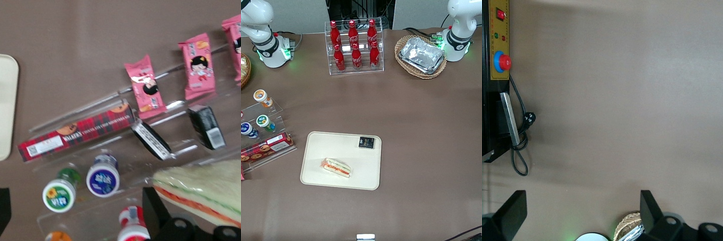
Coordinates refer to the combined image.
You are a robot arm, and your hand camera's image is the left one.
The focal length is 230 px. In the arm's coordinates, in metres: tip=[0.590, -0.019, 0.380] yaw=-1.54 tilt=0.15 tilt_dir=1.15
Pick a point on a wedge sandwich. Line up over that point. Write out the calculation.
Wedge sandwich: at (213, 191)
Going straight down, the gripper lands at: (108, 131)
Offset right in the picture ≈ 0.149 m
Offset up in the picture ≈ -0.067 m
Picture right, in the arm's axes = (cos(yaw), sin(yaw)) = (cos(-1.54), sin(-1.54)) = (0.031, -1.000)
Picture up, in the arm's axes = (-sin(yaw), cos(yaw)) = (1.000, 0.031)
Move = offset right × picture right + offset up × picture up = 0.149 × (0.031, -1.000) + (-0.067) × (1.000, 0.031) = (-0.062, -0.151) m
Goal = tip + move = (0.590, -0.019) + (-0.062, -0.151) = (0.528, -0.170) m
Length of the move = √((-0.062)² + (-0.151)²) = 0.163 m
Lined up to begin with (within 0.02 m)? 0.163 ≥ 0.02, so no
